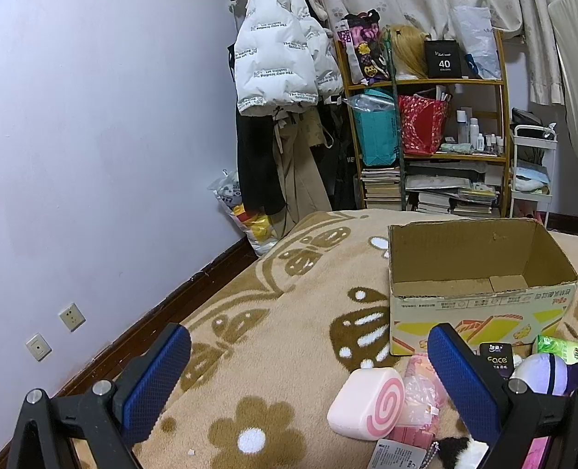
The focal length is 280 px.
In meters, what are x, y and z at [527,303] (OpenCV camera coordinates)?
(0.260, 0.074, 0.223)

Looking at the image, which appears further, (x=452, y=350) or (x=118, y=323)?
(x=118, y=323)

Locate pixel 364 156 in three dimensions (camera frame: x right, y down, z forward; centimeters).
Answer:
(32.5, -34.3, 117.4)

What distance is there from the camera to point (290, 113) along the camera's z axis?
1.135 m

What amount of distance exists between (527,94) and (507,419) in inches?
59.12

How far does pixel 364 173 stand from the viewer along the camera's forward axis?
48.17 inches

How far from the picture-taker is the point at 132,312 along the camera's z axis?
3.475ft

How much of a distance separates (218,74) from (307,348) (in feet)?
4.461

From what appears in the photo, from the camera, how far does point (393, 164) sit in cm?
115.5

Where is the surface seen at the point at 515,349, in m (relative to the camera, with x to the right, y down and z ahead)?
(0.293, 0.149, 0.260)

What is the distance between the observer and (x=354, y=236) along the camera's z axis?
0.616m

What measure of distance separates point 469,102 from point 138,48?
152.6 centimetres

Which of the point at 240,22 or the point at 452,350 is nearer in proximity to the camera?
the point at 452,350

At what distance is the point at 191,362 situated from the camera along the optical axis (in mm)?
392

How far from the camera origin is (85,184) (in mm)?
866

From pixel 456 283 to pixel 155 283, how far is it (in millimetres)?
1153

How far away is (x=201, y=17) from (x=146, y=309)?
4.748 ft

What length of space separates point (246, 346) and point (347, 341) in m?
0.143

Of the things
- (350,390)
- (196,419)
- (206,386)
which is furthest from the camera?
(206,386)

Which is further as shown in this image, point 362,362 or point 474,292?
point 474,292

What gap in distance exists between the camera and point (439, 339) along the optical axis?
0.088m

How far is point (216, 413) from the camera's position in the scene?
294 mm

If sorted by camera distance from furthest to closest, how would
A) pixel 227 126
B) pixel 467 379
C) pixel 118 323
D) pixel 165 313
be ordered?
pixel 227 126 → pixel 165 313 → pixel 118 323 → pixel 467 379
